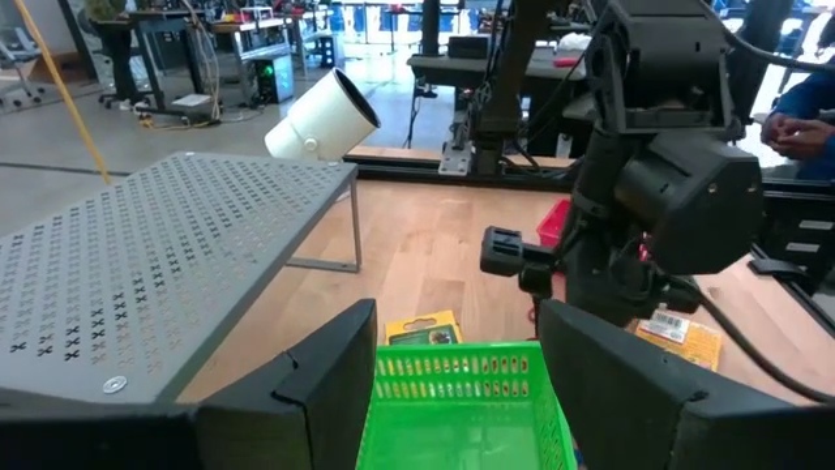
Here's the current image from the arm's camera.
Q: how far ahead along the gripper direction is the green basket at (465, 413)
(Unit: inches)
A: ~6.4 inches
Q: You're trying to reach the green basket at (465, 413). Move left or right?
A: right
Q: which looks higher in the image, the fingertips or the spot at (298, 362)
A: the fingertips
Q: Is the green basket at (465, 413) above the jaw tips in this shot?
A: no
